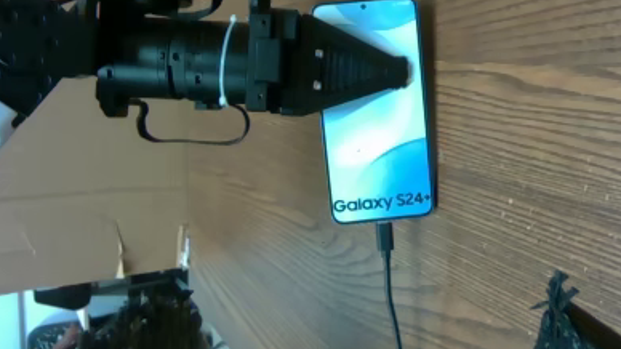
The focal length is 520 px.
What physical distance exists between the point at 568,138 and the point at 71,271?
0.834 metres

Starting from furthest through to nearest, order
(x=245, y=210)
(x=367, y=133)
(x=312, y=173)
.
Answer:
(x=245, y=210) > (x=312, y=173) > (x=367, y=133)

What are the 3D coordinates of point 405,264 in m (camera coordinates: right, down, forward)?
(0.077, 0.072, 0.416)

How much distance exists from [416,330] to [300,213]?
20.5 cm

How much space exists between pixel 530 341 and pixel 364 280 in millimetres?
180

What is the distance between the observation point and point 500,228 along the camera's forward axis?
0.325 m

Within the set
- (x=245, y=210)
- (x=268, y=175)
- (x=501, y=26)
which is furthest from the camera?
(x=245, y=210)

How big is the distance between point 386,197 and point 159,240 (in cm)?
67.3

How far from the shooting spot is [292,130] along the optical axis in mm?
576

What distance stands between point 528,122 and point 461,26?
86mm

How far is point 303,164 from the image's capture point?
558 millimetres

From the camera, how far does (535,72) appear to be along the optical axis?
0.952 feet

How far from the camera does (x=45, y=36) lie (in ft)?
1.024

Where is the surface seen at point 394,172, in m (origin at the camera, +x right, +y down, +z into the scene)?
(0.060, -0.002, 0.367)

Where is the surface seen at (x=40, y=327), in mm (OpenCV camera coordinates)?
(-1810, 1026, 3801)

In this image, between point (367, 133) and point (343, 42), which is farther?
point (367, 133)

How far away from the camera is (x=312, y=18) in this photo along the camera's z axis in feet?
1.099

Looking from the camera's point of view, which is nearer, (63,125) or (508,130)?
(508,130)

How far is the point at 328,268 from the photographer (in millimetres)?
525

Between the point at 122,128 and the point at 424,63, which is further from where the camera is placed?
the point at 122,128

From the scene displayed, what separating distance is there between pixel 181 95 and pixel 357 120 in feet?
0.399

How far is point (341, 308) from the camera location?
50.8cm

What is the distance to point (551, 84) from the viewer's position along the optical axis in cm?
28.1
